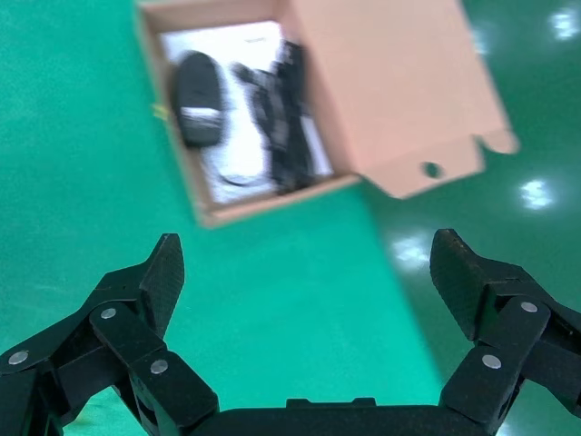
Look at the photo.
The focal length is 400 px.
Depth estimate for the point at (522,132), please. The distance from the camera to the point at (522,132) is 25.5 in.
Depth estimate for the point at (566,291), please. The distance from the camera to the point at (566,291) is 24.1 in.
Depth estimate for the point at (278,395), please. The distance from the camera to the point at (278,395) is 16.5 in.
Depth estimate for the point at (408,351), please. The distance from the camera to the point at (408,351) is 19.3 in.
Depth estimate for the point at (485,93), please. The distance from the camera to the point at (485,93) is 20.5 in.
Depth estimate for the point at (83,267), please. The distance from the camera to the point at (83,267) is 14.9 in.
